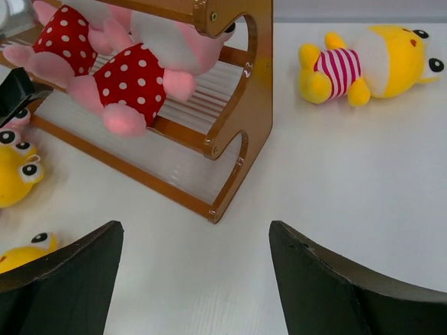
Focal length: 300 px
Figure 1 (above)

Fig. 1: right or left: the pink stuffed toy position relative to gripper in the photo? left
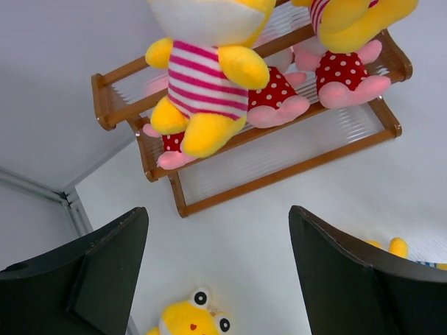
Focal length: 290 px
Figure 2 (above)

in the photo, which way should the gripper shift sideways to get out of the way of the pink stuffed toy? left
